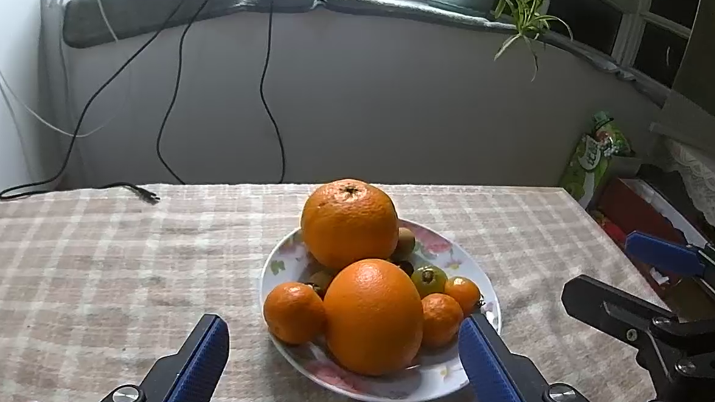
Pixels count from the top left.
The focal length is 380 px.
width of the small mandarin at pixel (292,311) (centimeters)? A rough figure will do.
It measures about 3 cm.
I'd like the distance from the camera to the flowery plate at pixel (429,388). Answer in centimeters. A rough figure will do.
It's roughly 21 cm from the lens.
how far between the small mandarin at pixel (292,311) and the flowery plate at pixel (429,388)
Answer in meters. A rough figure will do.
Straight line: 0.10 m.
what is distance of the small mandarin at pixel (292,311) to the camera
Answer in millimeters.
Roughly 206 mm from the viewpoint.
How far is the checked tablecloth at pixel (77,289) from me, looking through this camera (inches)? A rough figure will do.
Roughly 10 in.
